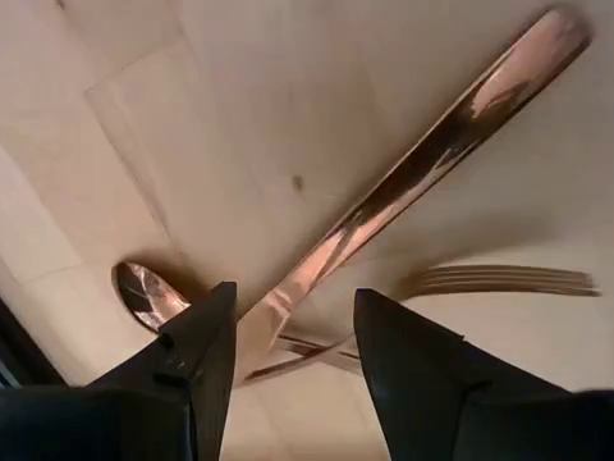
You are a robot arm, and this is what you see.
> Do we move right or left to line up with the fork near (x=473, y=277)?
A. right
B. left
A
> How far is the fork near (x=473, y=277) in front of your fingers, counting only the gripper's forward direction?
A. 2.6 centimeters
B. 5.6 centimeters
A
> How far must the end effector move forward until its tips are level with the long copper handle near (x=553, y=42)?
1.5 centimeters
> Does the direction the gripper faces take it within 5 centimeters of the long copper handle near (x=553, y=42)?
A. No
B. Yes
A
